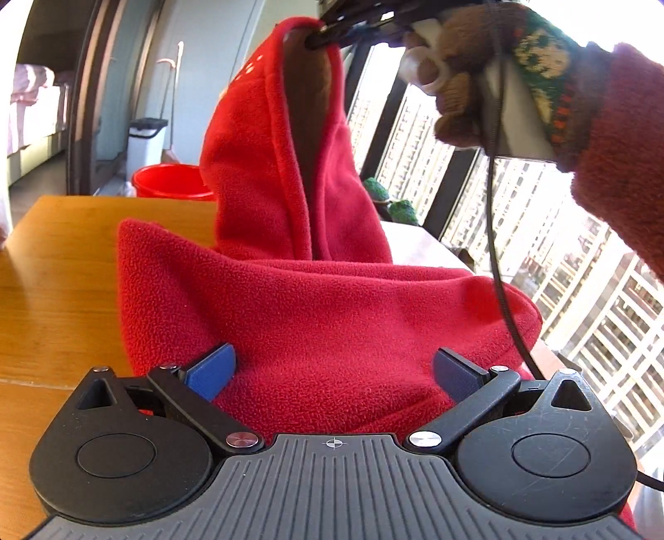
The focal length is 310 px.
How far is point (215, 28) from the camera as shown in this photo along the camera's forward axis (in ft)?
5.104

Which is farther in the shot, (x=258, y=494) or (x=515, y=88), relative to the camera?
(x=515, y=88)

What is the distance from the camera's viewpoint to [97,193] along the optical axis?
1.282 meters

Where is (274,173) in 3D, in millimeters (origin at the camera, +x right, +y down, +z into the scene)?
(-45, -78, 230)

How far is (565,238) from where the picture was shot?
86.6 cm

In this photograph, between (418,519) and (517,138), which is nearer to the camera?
(418,519)

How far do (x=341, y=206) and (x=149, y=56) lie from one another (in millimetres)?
2261

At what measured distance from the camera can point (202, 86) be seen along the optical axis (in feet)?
5.890

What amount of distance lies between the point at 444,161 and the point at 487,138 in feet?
4.552

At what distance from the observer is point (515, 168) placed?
40.80 inches

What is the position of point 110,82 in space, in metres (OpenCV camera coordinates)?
(-1.440, -1.236, 1.329)

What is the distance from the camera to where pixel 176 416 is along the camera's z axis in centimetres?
7.1

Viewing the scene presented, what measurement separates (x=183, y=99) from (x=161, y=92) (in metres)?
0.185

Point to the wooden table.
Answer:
(57, 266)

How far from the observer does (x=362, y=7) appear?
0.153 metres

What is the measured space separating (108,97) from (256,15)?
1.181 m

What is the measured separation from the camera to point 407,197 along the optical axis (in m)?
1.631

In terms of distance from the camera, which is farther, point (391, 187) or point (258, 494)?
point (391, 187)
